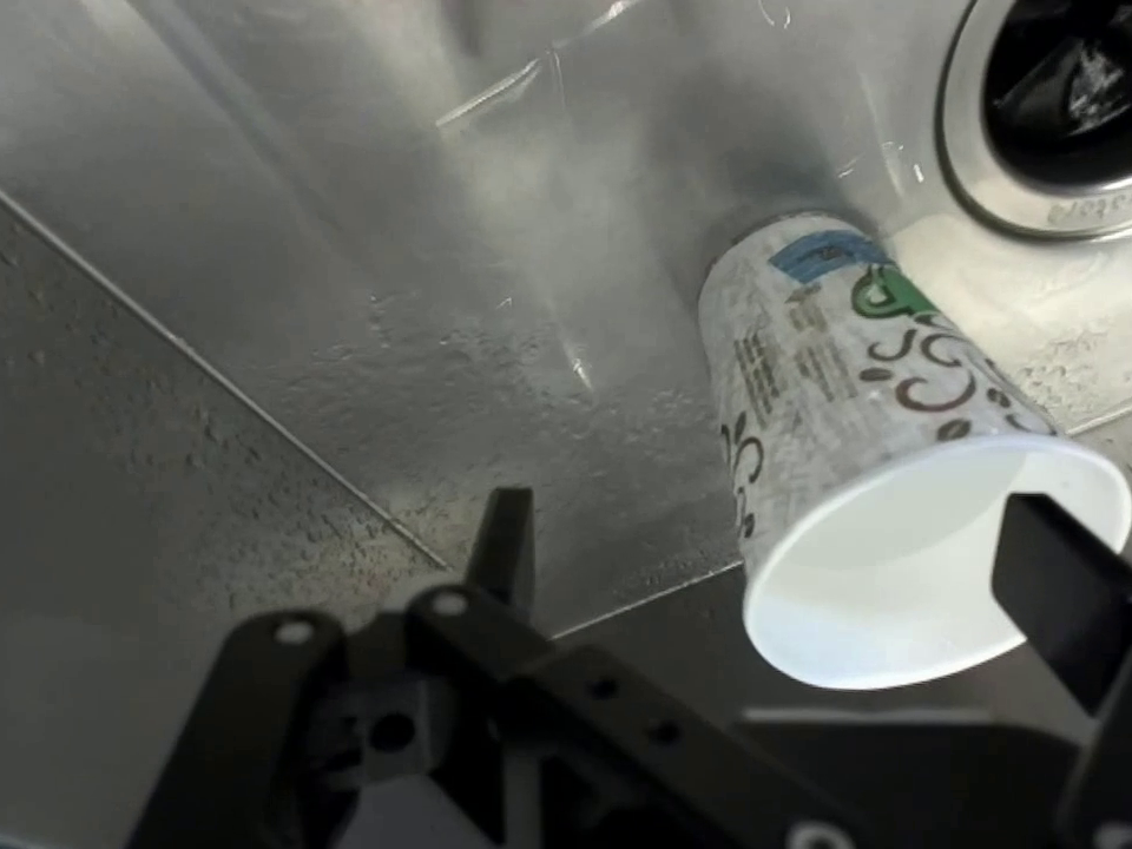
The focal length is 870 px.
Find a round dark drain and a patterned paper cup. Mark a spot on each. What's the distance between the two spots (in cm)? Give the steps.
Round dark drain: at (1118, 74), depth ≈ 25.3 cm
Patterned paper cup: at (888, 438), depth ≈ 17.5 cm
Difference across the image ≈ 14.0 cm
Depth difference = 25.3 − 17.5 = 7.8 cm
Distance = √(difference across the image² + depth difference²) = √(14.0² + 7.8²) = 16.0 cm
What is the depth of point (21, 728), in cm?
17.0
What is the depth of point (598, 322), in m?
0.274
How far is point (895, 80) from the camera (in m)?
0.232
